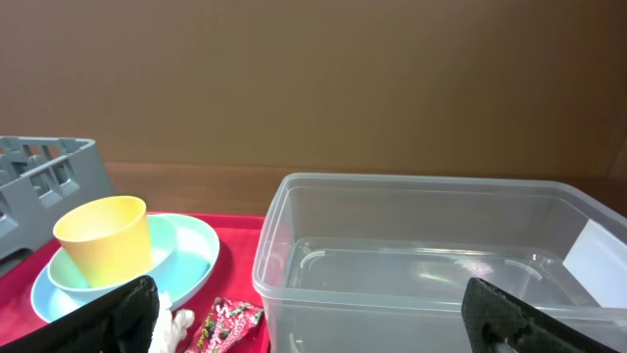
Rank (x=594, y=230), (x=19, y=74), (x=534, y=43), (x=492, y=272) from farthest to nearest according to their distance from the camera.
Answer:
(x=19, y=74) > (x=534, y=43) > (x=492, y=272) > (x=594, y=230)

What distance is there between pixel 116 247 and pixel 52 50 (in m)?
0.503

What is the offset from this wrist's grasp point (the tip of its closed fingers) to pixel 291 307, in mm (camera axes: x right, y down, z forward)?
(-13, 53, 116)

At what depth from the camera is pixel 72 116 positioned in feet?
2.062

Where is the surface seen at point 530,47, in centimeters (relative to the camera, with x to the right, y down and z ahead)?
(35.6, -20.7, 50.9)

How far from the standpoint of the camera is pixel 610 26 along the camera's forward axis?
1.598 feet

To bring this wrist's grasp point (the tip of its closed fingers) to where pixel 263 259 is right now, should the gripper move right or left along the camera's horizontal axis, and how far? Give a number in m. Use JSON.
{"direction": "left", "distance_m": 0.035}

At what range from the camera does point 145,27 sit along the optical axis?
0.546 m

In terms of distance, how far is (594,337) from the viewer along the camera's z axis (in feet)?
0.650

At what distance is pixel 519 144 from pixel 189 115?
61.6cm

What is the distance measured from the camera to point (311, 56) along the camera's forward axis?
1.788 feet

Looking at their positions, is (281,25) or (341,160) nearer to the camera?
(281,25)

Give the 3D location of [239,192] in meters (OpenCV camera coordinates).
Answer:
(-0.119, 0.029, 0.532)

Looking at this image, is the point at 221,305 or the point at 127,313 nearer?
the point at 127,313

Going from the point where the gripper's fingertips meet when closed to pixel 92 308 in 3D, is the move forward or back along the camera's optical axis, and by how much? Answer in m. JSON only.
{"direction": "back", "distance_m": 0.025}

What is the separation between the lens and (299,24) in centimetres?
52.5

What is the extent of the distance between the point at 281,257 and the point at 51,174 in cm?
32.6

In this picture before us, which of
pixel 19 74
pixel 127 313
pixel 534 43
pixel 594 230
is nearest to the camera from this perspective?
pixel 127 313

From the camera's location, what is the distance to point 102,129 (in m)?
0.635

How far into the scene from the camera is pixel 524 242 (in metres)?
0.360

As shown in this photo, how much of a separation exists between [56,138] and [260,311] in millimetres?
434

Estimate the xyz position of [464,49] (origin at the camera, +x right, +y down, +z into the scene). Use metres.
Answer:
(0.254, -0.207, 0.519)

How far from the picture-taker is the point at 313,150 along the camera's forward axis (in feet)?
2.021

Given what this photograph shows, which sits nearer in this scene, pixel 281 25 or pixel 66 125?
pixel 281 25

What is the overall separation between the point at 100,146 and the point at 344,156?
500 millimetres

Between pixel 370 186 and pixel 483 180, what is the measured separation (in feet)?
0.407

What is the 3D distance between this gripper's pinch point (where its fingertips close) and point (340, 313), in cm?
13.2
